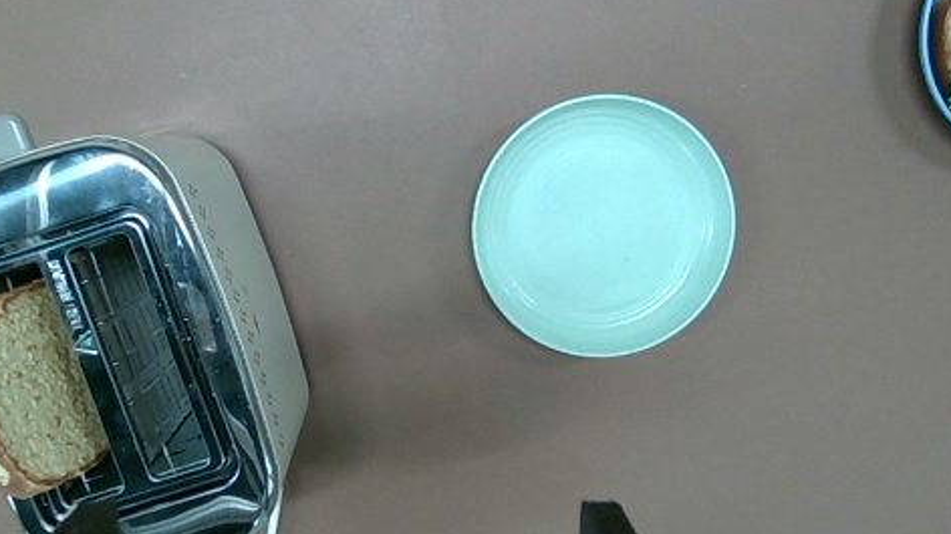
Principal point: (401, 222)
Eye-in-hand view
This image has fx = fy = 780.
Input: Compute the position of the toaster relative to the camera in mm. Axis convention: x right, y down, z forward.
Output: -140, 9, 422
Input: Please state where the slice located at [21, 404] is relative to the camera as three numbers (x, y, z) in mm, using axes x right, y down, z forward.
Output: -197, 94, 403
